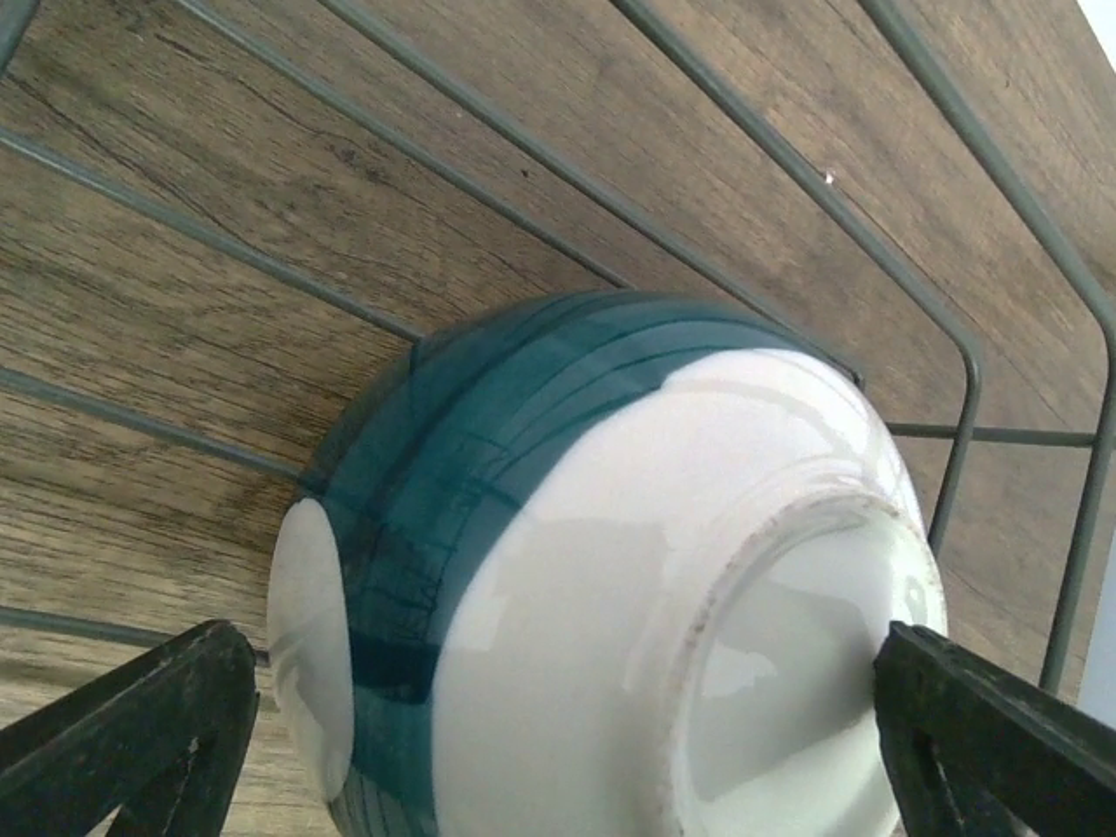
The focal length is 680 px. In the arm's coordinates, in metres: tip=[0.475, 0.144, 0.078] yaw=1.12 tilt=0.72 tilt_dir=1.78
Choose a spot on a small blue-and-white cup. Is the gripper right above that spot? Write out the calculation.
Small blue-and-white cup: at (593, 576)
Going straight down, the gripper lands at: (565, 663)
Gap right in the picture: about -0.008 m (measured in the arm's xy plane; from this camera angle, the point appears right of the landing spot)
Gap up in the picture: about 0.017 m
Picture right, in the arm's axes = (cos(yaw), sin(yaw)) = (cos(1.12), sin(1.12)) = (0.436, 0.900)
Picture up, in the arm's axes = (-sin(yaw), cos(yaw)) = (-0.900, 0.436)
Move = gap right * picture right + gap up * picture up = -0.008 * (0.436, 0.900) + 0.017 * (-0.900, 0.436) = (-0.019, 0.000) m
New position = tip + move = (0.475, 0.144) + (-0.019, 0.000) = (0.456, 0.144) m
Distance to move = sqrt((-0.019)^2 + 0.000^2) = 0.019 m
Lined up (within 0.02 m)? 0.019 < 0.02, so yes
